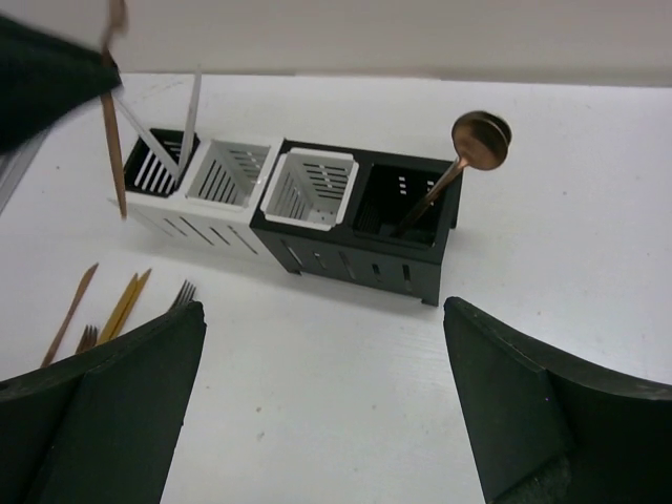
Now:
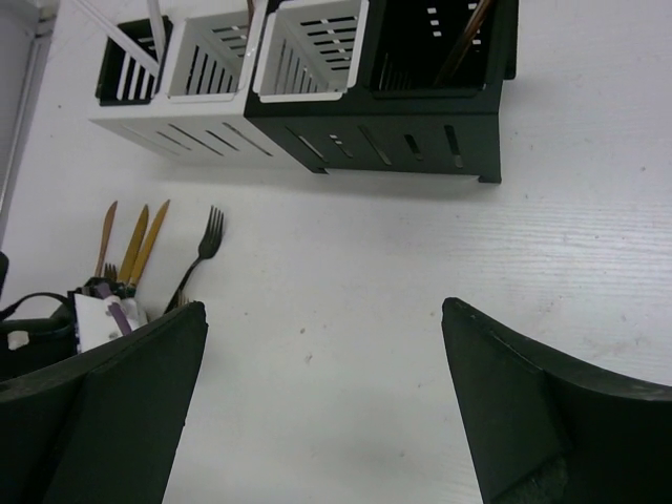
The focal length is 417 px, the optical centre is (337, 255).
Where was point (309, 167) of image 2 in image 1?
[286, 268]
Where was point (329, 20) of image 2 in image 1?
[325, 166]
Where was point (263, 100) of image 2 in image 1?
[267, 218]
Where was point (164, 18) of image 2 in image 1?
[194, 134]
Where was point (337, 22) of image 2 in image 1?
[331, 169]
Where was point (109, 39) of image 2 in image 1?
[140, 138]
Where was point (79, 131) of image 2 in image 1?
[72, 193]
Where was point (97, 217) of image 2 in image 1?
[73, 275]
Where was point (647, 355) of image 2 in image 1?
hidden
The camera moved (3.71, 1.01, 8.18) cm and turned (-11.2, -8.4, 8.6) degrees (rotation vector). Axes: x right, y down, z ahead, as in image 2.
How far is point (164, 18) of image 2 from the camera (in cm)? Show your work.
Same point in image 1: (194, 134)
Lens distortion: small
Corrected for the turn = (194, 134) rotated by (11.2, 8.4, -8.6) degrees = (229, 67)
Shift in x = 229 - 164 = 65 px
Pixels from centre = 229 - 337 = -108 px
Depth = (focal length · move right - pixels from centre · move ahead) / shift = (417 · 3.71 - (-108) · 8.18) / 65 = (1547.07 - (-883.44)) / 65 = 2430.51 / 65 = 37.4 cm
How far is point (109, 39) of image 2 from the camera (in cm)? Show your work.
Same point in image 1: (140, 138)
Lens distortion: small
Corrected for the turn = (140, 138) rotated by (11.2, 8.4, -8.6) degrees = (179, 82)
Shift in x = 179 - 109 = 70 px
Pixels from centre = 179 - 337 = -158 px
Depth = (focal length · move right - pixels from centre · move ahead) / shift = (417 · 3.71 - (-158) · 8.18) / 70 = (1547.07 - (-1292.44)) / 70 = 2839.51 / 70 = 40.6 cm
